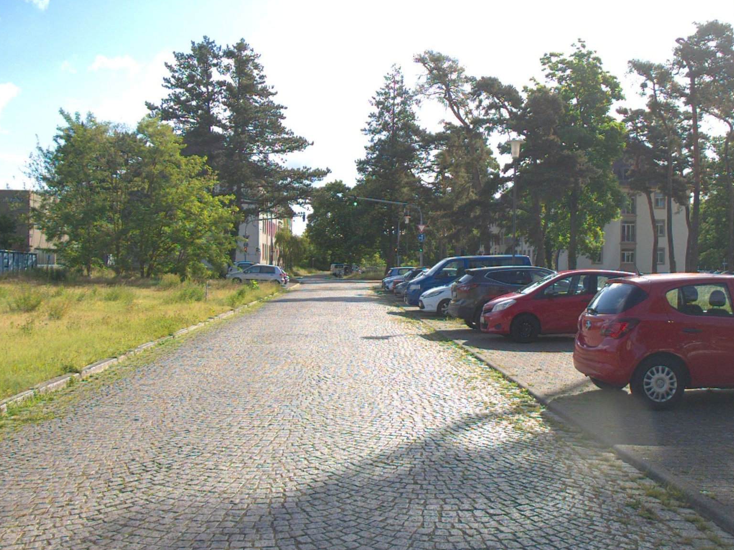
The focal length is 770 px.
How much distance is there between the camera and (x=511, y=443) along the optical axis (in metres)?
6.62

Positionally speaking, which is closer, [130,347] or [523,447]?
[523,447]

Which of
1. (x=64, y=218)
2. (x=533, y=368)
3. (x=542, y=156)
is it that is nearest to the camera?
(x=533, y=368)

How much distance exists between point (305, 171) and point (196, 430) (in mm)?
65196

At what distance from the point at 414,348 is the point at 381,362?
8.30 ft

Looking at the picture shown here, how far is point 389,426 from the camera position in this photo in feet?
23.3

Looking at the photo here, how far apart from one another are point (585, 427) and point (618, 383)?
135 cm

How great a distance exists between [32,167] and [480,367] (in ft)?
140

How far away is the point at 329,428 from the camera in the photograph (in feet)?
23.2

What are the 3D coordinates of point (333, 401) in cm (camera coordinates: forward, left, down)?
(848, 37, 132)

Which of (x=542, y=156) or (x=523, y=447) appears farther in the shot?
(x=542, y=156)

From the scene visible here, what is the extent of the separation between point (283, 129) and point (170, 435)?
214 ft

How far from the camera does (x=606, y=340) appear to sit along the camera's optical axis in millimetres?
8949

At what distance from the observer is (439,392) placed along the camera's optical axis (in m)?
9.29

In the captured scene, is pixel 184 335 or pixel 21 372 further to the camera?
pixel 184 335

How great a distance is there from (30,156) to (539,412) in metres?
46.4

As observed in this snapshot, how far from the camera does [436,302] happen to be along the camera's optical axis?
995 inches

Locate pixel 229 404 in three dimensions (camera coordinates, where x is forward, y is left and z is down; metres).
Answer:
(8.41, 1.49, 1.34)

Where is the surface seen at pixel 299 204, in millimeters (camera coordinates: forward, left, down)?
(68035, 5930, -5948)

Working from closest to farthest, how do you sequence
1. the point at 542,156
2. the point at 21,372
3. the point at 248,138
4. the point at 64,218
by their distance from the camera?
the point at 21,372 < the point at 64,218 < the point at 542,156 < the point at 248,138

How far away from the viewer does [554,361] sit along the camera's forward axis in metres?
12.8

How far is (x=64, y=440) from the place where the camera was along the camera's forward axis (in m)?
7.11

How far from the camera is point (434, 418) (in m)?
7.50
